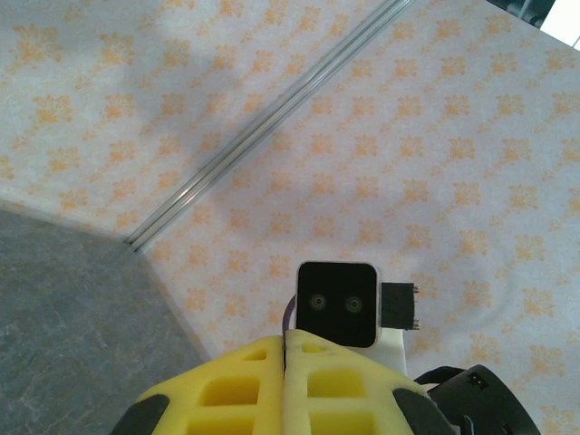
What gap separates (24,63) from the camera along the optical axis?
437mm

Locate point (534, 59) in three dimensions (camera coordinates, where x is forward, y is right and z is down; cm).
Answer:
(71.4, 50.3, -32.2)

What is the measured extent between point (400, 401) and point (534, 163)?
30.26 inches

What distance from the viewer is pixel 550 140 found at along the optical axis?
669 millimetres

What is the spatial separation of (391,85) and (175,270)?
2.069 feet

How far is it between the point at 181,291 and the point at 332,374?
2.521 ft

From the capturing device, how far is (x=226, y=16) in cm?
57.2

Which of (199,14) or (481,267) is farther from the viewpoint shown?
(481,267)

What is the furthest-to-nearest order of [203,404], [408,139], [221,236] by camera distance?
[221,236] → [408,139] → [203,404]

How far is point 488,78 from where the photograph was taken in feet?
2.39

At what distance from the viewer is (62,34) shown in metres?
0.44

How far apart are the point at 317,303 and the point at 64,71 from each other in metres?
0.49

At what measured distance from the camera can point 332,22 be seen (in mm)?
740

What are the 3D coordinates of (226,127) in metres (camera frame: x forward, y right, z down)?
(0.767, -0.128, -0.196)

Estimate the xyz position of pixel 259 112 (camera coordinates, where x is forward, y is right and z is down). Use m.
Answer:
(0.802, -0.058, -0.238)

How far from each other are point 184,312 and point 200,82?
472 mm

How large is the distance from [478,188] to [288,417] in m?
0.73

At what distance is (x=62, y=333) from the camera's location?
44.1cm

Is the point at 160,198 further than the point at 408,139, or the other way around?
the point at 160,198

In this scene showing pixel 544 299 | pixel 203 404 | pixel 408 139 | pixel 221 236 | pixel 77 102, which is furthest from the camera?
pixel 221 236

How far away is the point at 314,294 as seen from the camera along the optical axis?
7.19 inches

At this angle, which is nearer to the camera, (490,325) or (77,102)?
(77,102)

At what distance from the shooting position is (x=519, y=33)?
2.409ft
